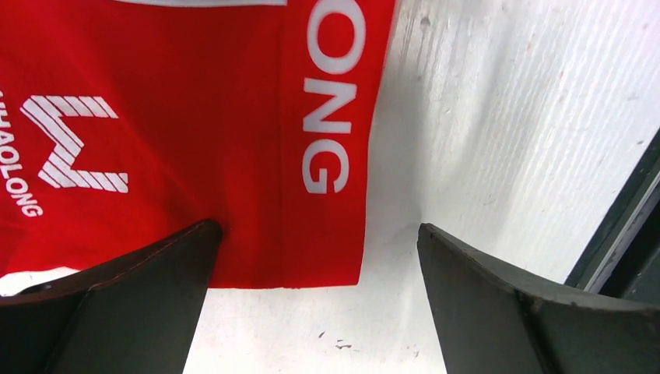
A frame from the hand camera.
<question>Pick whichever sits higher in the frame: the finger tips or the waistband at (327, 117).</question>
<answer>the waistband at (327, 117)</answer>
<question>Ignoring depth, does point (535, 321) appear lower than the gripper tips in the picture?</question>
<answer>yes</answer>
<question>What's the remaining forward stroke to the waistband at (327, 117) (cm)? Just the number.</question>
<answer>1.8</answer>
